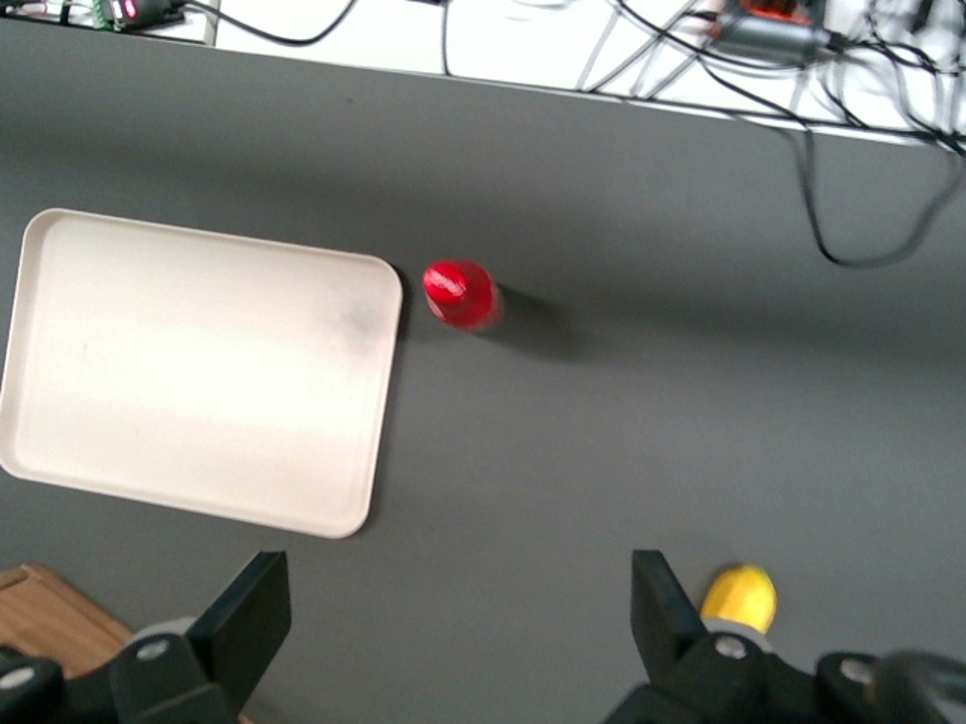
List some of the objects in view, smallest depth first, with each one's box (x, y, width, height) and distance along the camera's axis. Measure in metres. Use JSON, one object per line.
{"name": "red bottle", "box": [423, 259, 80, 73], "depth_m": 0.372}
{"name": "yellow object", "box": [700, 566, 77, 69], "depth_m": 0.505}
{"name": "brown wooden box", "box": [0, 564, 131, 115], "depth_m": 0.534}
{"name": "beige rectangular tray", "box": [0, 210, 401, 327], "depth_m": 0.563}

